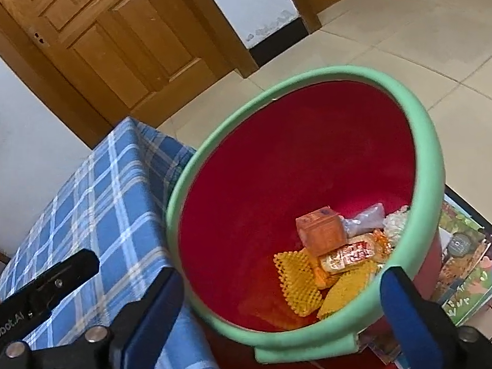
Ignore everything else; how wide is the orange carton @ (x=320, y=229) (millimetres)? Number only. 56
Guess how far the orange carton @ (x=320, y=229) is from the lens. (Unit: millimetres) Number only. 391
